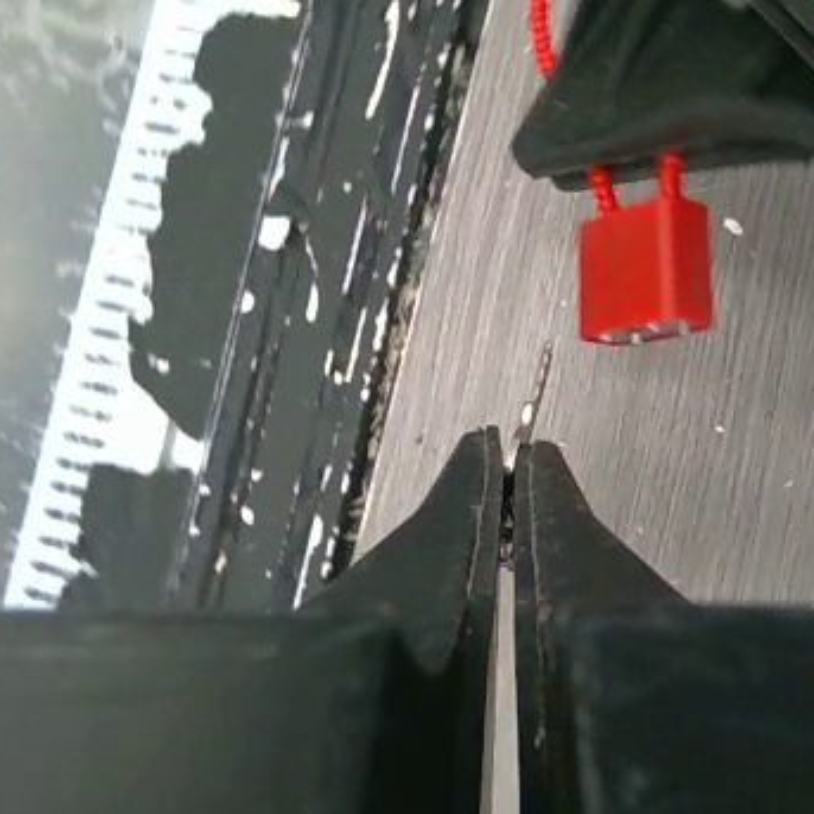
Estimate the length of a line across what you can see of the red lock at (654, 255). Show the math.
Actual size ≈ 3.1 cm
Endpoints: (581, 260), (709, 253)
Size in the image = √((709 − 581)² + (260 − 253)²) = 128 px
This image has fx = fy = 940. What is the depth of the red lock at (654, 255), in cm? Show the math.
Depth = focal length × actual size / size in the image = 940 × 3.1 / 128 = 22.8 cm
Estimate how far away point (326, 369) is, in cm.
37.5
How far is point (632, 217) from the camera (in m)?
0.221
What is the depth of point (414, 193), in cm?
37.9
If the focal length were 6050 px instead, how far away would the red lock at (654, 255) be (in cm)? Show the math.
Depth = focal length × actual size / size in the image = 6050 × 3.1 / 128 = 146.5 cm
